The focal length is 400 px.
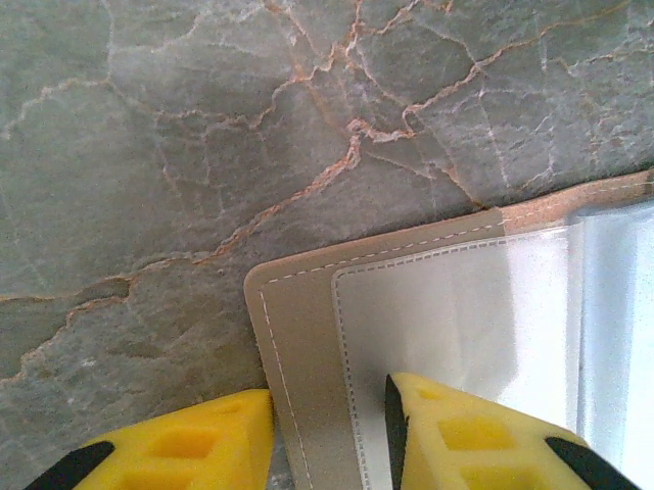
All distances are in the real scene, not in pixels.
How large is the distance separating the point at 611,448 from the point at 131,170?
15.0cm

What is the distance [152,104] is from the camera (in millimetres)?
71

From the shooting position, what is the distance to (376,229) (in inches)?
3.48

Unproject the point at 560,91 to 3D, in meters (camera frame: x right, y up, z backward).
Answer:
(0.054, 0.035, -0.091)

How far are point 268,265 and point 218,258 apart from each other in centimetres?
1.0

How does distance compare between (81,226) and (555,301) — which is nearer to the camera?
(81,226)

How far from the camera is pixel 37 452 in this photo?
82mm

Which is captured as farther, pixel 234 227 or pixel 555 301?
pixel 555 301

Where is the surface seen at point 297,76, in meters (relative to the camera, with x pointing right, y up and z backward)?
(-0.005, 0.032, -0.076)

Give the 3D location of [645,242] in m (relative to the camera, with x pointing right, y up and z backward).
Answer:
(0.083, 0.001, -0.102)

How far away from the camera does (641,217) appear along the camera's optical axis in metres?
0.10

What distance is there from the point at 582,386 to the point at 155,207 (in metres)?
0.12

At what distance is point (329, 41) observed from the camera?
0.08 metres

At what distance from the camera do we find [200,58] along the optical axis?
0.234ft

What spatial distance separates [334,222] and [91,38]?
0.178 ft

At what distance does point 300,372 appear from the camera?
0.298 ft

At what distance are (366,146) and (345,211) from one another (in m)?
0.01

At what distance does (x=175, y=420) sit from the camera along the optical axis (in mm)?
74

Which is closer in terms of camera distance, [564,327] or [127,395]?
[127,395]

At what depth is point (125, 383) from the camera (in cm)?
8.3

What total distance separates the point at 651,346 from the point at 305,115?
0.12 meters
